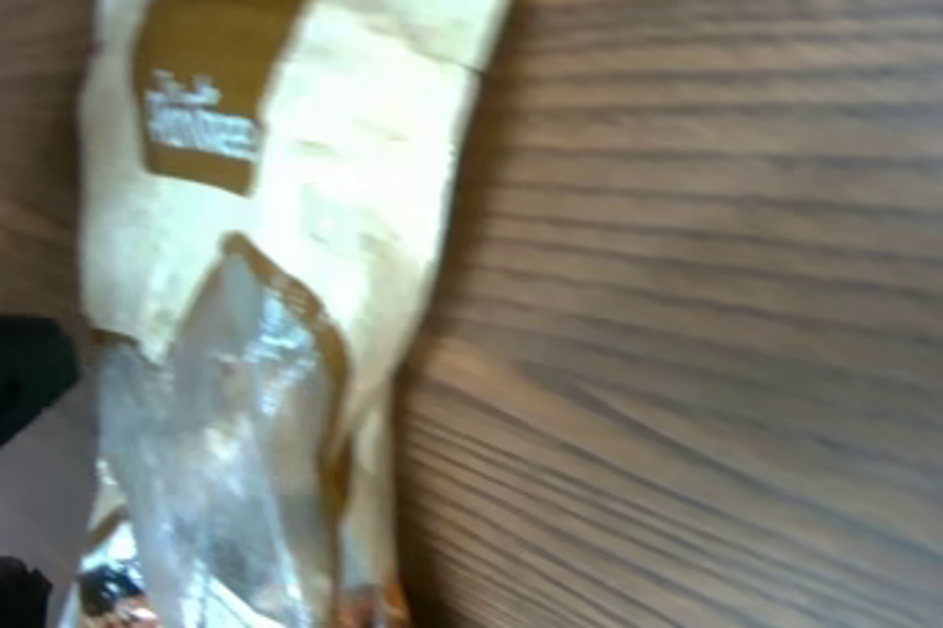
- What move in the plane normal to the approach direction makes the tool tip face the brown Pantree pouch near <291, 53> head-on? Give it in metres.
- left by 0.05 meters and up by 0.03 meters
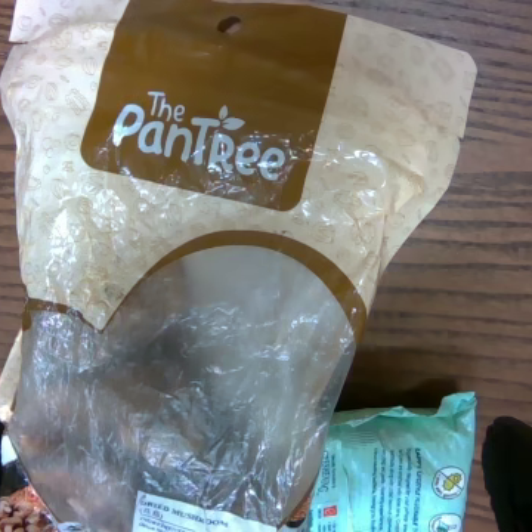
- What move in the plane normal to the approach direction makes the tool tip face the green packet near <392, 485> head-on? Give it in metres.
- right by 0.05 meters and down by 0.08 meters
